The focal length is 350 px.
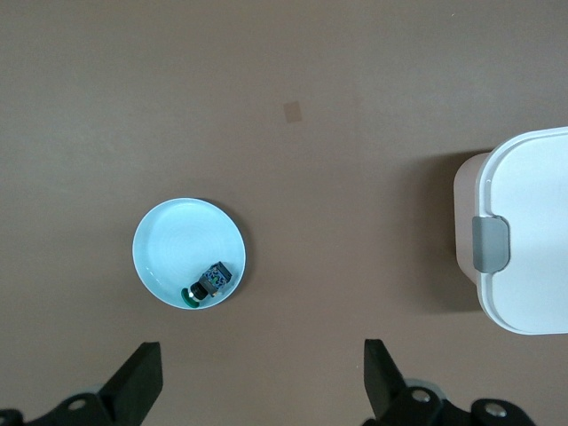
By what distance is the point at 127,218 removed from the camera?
57.0 centimetres

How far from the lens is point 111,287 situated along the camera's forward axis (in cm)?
59.1

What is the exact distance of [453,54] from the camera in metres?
0.50

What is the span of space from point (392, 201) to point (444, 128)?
133 mm

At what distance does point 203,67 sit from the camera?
20.62 inches

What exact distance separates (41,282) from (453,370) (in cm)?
72.5

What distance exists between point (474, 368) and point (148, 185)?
61.9 cm

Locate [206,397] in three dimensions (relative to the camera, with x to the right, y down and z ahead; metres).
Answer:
(-0.144, 0.323, 0.612)

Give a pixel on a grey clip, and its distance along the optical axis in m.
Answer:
(491, 242), 0.375 m

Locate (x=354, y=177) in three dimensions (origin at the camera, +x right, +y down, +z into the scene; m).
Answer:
(0.105, -0.062, 0.534)

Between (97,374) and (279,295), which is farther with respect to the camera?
(97,374)

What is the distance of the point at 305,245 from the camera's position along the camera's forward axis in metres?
0.56

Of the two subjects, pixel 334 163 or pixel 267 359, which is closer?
pixel 334 163

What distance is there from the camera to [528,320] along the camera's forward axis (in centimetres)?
38.9

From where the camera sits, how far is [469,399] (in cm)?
57.8

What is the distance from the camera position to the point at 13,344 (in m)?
0.62

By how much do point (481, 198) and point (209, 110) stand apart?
1.300 ft

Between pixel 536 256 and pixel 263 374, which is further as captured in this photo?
pixel 263 374
